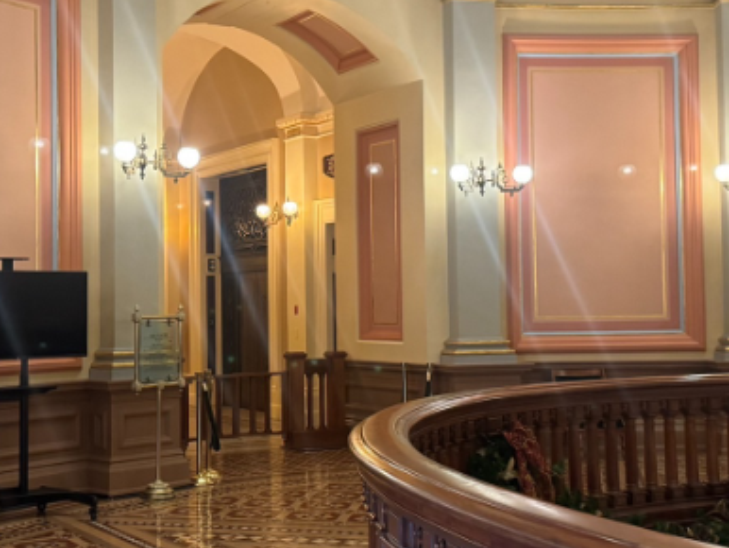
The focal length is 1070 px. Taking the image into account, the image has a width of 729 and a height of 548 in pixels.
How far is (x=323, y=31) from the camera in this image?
424 inches

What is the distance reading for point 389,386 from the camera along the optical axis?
35.8 ft

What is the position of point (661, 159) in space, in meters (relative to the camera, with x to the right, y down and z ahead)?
(2.93, -1.14, 11.00)

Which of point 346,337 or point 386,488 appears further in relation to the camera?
point 346,337

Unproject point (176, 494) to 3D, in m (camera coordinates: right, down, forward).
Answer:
(-1.44, 1.68, 8.11)

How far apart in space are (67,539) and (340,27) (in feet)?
19.2

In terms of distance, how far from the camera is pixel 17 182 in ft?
24.8

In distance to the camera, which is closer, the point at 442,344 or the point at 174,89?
the point at 442,344

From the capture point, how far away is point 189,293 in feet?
53.1

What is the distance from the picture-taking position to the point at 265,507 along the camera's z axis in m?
7.69

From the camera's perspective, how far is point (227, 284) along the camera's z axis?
1568cm

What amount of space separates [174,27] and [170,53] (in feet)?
19.8

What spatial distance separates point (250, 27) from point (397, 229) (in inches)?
100

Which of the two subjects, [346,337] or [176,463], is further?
[346,337]

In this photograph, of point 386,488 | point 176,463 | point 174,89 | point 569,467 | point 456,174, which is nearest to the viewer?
point 386,488

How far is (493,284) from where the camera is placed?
34.4ft

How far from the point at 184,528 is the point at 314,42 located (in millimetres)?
5870

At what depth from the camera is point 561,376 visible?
10.5 meters

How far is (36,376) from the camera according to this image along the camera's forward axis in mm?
7689

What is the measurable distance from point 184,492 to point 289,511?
42.1 inches

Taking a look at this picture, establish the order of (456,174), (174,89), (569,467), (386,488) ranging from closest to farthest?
(386,488) < (569,467) < (456,174) < (174,89)

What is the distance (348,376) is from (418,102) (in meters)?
2.99

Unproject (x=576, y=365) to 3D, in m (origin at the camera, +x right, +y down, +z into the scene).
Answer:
(2.03, 0.89, 10.68)
